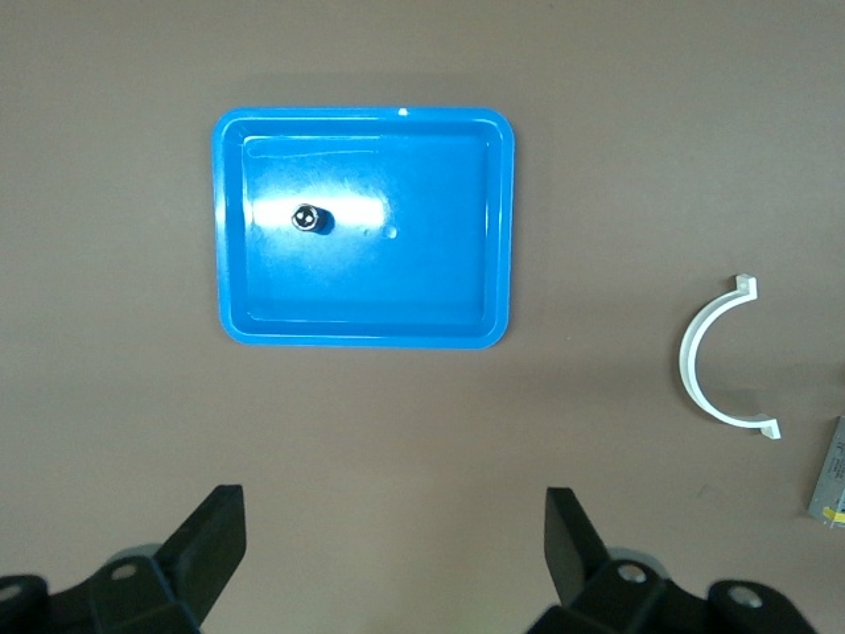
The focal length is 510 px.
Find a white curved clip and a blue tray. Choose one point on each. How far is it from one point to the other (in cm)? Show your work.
White curved clip: at (746, 283), depth ≈ 57.0 cm
Blue tray: at (362, 218), depth ≈ 59.3 cm
Offset across the image ≈ 44.0 cm
Depth offset = 59.3 − 57.0 = 2.3 cm
Distance = √(offset across the image² + depth offset²) = √(44.0² + 2.3²) = 44.1 cm
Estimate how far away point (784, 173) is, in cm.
57.3
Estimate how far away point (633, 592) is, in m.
0.098
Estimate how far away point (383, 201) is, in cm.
59.0
